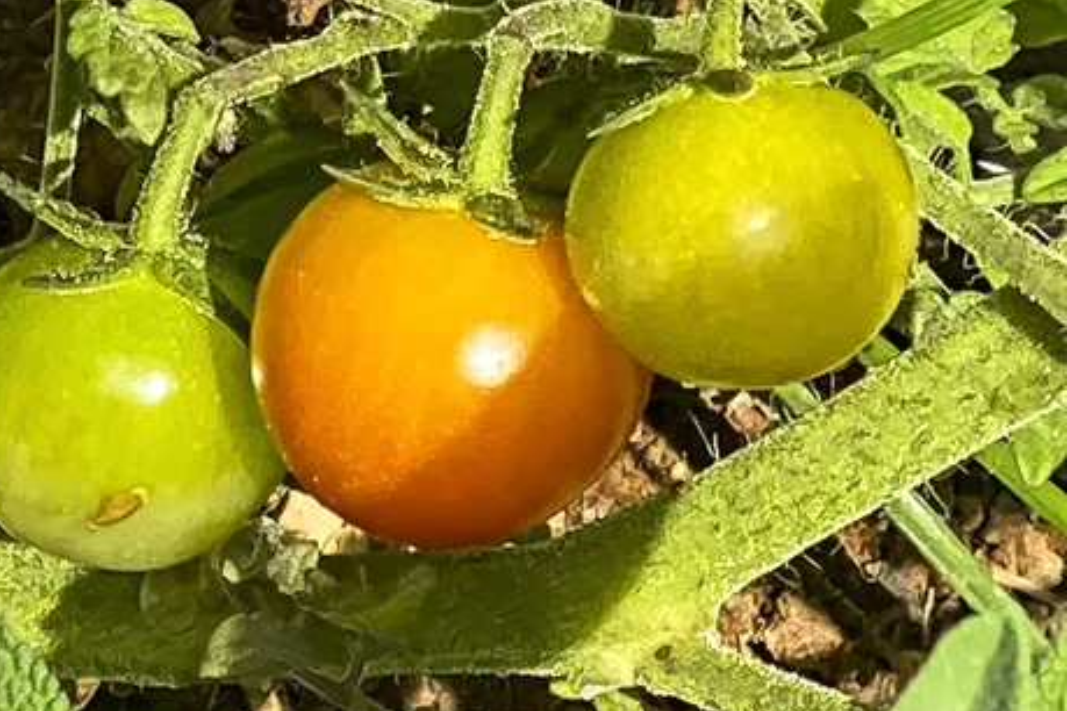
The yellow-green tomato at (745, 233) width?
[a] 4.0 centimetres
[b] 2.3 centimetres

[b] 2.3 centimetres

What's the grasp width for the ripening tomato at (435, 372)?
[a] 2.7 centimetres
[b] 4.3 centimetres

[a] 2.7 centimetres

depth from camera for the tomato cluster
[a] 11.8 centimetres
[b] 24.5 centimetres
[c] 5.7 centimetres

[b] 24.5 centimetres

